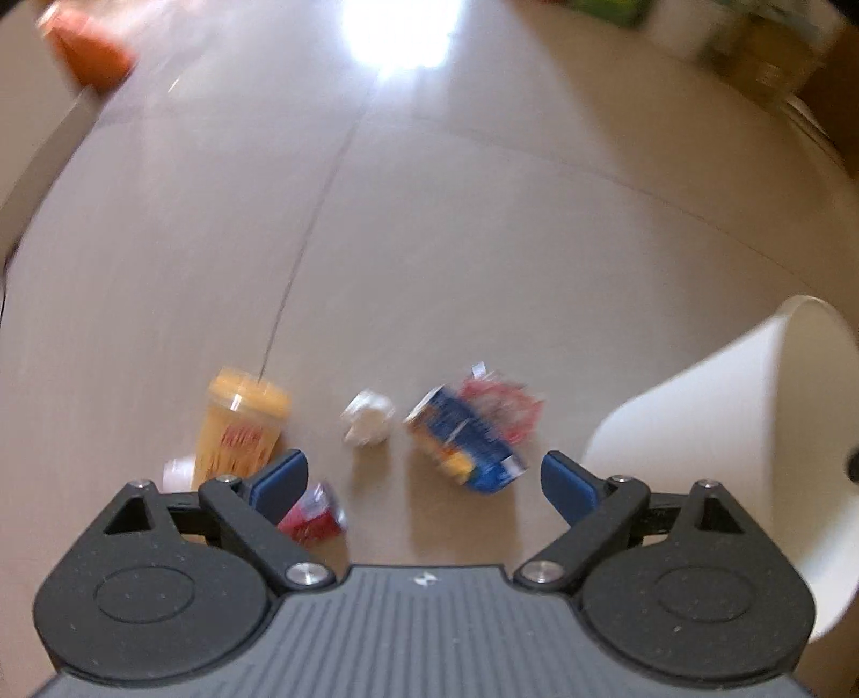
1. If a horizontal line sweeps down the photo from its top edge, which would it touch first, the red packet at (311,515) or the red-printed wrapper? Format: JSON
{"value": "the red-printed wrapper"}
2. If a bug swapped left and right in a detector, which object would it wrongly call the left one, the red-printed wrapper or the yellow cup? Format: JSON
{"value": "the red-printed wrapper"}
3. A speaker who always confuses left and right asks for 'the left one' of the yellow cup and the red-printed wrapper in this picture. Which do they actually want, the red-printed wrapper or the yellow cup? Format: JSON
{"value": "the red-printed wrapper"}
